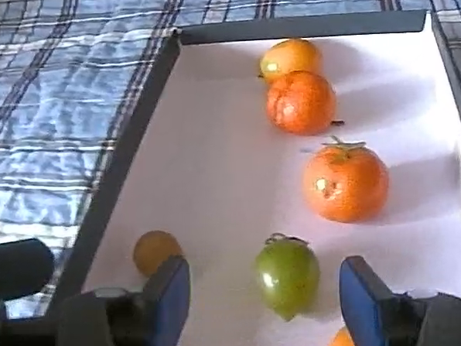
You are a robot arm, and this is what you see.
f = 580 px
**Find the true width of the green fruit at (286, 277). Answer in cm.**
2.4 centimetres

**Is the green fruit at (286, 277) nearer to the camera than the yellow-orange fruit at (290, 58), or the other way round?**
the green fruit

